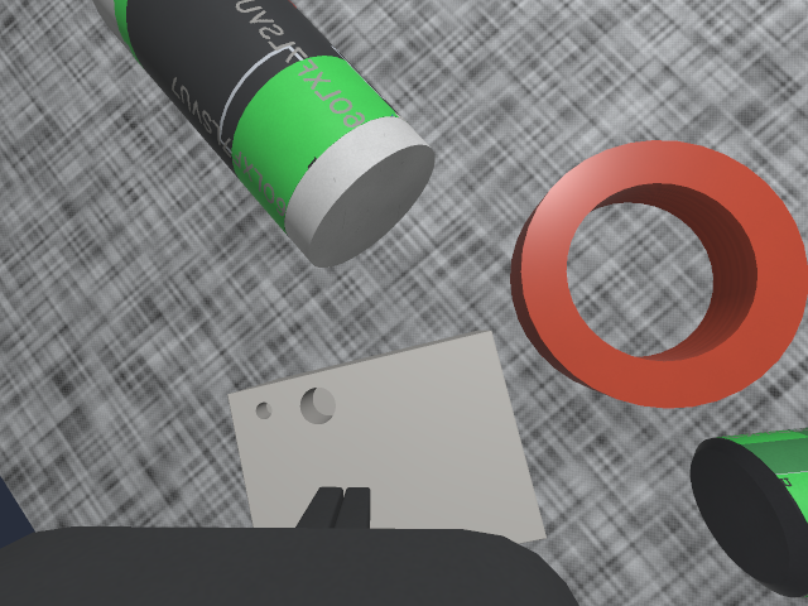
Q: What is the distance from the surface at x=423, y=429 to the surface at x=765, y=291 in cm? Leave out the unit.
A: 15.1
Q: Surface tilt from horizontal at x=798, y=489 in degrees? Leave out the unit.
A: 37
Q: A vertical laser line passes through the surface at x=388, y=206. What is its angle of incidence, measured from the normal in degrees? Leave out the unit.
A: 90
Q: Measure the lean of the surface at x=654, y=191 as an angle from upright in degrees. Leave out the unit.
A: 0
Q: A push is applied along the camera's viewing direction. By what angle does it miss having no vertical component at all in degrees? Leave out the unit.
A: 83
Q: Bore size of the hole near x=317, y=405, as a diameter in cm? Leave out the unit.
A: 1.4
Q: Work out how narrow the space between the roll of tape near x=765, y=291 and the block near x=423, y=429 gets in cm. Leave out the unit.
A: 2.0
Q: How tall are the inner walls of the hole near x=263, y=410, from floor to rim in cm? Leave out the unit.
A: 0.9
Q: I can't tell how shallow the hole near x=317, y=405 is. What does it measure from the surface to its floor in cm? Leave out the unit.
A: 1.5
